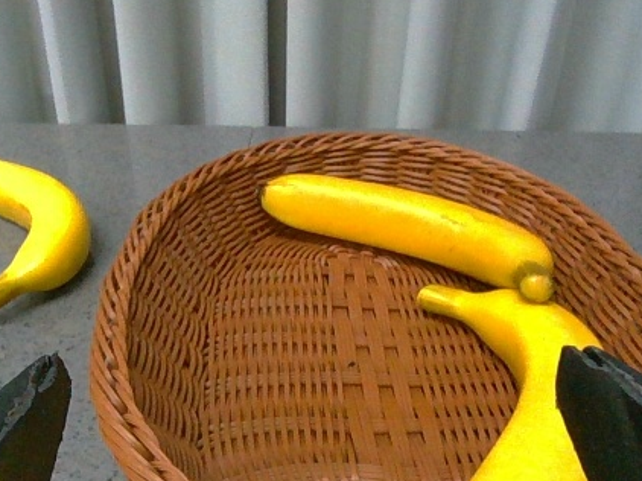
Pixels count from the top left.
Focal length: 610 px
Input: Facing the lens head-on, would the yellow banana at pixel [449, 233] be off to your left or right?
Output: Left
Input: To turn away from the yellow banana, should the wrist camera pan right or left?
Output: Left
